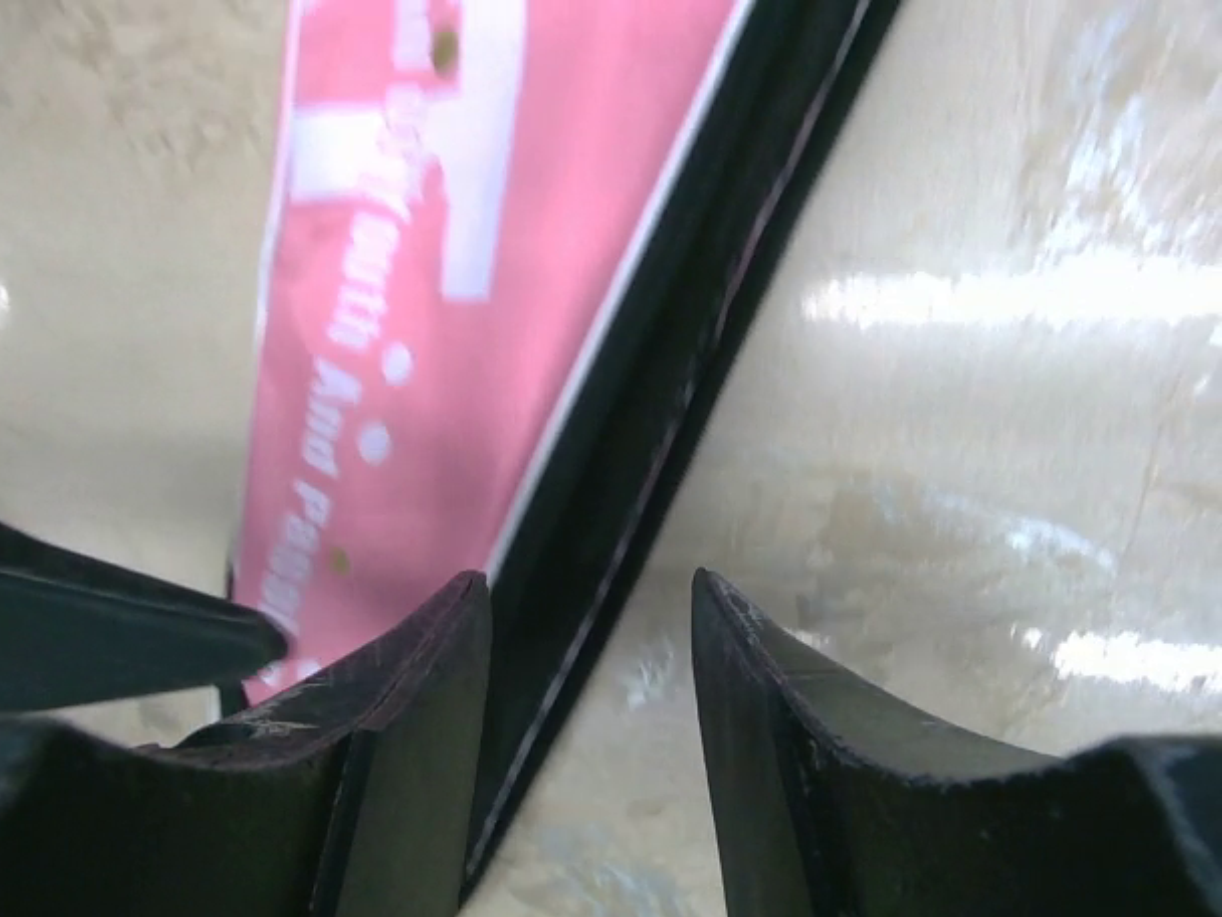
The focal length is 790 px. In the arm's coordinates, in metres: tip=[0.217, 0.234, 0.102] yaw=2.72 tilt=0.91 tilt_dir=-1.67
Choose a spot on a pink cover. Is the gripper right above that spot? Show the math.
Pink cover: at (465, 206)
Spot straight below the gripper: (708, 545)
Error right in the picture ≈ -0.059 m
Error up in the picture ≈ 0.094 m
Picture right, in the arm's axes = (cos(yaw), sin(yaw)) = (cos(2.72), sin(2.72)) = (-0.912, 0.409)
Picture up, in the arm's axes = (-sin(yaw), cos(yaw)) = (-0.409, -0.912)
Move = error right × picture right + error up × picture up = -0.059 × (-0.912, 0.409) + 0.094 × (-0.409, -0.912) = (0.015, -0.110) m
Goal = tip + move = (0.217, 0.234) + (0.015, -0.110) = (0.232, 0.124) m
Distance to move = √(0.015² + (-0.110)²) = 0.111 m
Lined up (within 0.02 m)? 0.111 ≥ 0.02, so no
